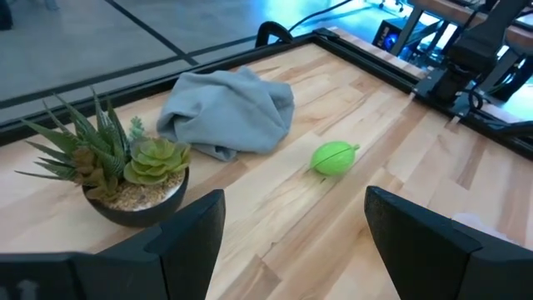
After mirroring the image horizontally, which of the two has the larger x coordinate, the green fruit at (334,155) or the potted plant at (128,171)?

The potted plant.

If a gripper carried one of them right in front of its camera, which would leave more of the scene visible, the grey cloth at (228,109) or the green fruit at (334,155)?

The green fruit.

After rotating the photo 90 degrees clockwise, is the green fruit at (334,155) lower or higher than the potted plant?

Lower.

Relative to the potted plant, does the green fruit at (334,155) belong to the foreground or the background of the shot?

The background.

